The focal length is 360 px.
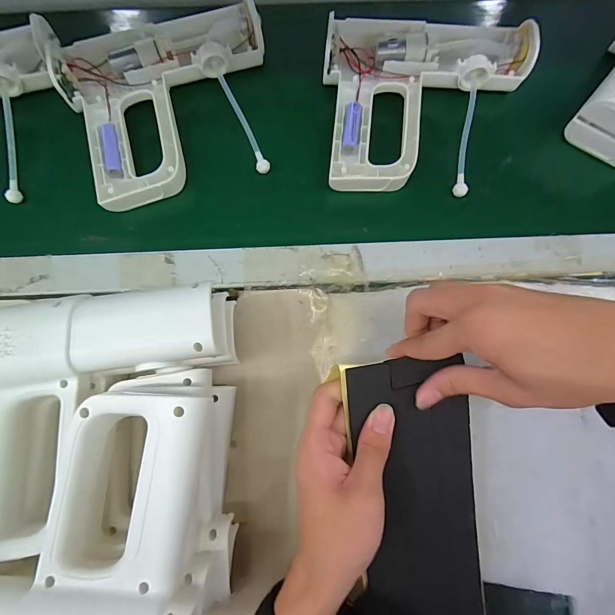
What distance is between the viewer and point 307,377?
13.75 inches

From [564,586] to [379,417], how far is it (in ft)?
0.802

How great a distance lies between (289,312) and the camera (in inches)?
14.02

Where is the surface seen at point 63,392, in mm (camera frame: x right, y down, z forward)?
(-183, 64, 266)

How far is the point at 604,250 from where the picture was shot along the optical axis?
37.6cm

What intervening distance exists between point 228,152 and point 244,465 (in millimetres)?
319

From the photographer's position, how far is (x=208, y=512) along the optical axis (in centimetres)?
28.2

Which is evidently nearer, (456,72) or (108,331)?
(108,331)

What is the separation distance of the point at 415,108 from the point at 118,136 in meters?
0.304

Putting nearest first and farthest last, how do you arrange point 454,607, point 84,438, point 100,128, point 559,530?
point 84,438 → point 454,607 → point 559,530 → point 100,128

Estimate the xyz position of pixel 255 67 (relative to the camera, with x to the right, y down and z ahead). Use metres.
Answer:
(-0.058, -0.266, 0.407)

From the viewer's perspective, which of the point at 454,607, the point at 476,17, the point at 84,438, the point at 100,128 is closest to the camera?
the point at 84,438

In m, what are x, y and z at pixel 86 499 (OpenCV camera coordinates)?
(-0.142, 0.124, 0.227)

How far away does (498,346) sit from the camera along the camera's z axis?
20.7 cm

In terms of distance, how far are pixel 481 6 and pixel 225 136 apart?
1.219 ft

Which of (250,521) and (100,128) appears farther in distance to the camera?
(100,128)

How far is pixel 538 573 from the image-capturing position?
0.315 metres

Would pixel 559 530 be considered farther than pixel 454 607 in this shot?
Yes

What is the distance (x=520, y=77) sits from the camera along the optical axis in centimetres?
38.7

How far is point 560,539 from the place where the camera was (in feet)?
1.061

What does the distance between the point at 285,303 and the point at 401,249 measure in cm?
12.8

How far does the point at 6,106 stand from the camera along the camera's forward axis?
374 millimetres

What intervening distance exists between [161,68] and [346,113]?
0.202 meters
